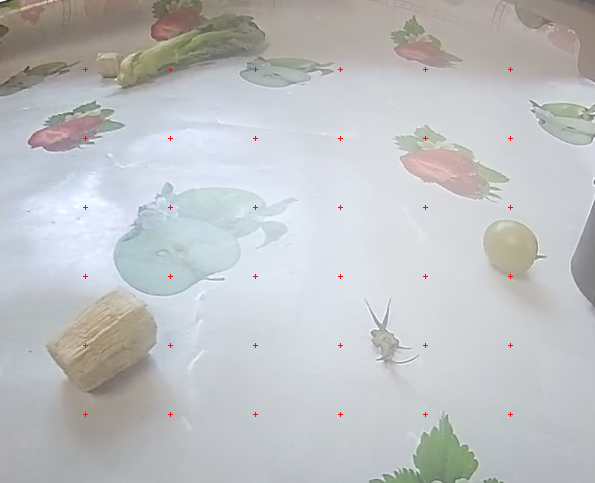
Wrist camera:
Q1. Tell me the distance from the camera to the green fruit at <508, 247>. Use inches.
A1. The green fruit at <508, 247> sits about 9.2 inches away.

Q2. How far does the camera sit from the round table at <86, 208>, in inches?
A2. Roughly 10.5 inches from the viewpoint.

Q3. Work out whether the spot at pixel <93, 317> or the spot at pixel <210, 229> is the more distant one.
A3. The spot at pixel <210, 229> is further away.

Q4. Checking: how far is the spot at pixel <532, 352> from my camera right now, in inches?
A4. Maybe 8.0 inches.

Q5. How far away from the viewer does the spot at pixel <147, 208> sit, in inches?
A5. 10.6 inches or so.

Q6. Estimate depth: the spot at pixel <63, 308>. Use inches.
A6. 8.1 inches from the camera.

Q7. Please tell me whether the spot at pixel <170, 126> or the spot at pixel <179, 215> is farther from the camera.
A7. I think the spot at pixel <170, 126>.

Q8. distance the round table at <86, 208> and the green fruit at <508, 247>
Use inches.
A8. That's roughly 8.7 inches.

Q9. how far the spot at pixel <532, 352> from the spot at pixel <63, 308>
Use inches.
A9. Straight line: 8.1 inches.

